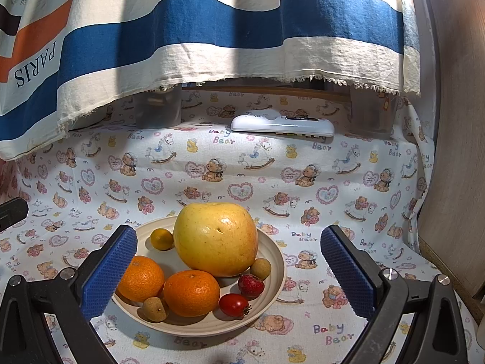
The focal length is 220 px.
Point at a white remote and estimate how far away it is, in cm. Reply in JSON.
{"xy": [248, 123], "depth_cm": 28.7}
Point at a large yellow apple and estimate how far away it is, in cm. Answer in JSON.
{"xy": [214, 235], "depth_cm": 18.7}
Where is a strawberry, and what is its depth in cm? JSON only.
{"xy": [250, 285], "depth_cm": 18.2}
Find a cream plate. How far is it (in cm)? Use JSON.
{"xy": [216, 322], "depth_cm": 15.7}
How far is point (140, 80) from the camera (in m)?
0.261
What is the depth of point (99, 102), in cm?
23.1
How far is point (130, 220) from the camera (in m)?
0.328
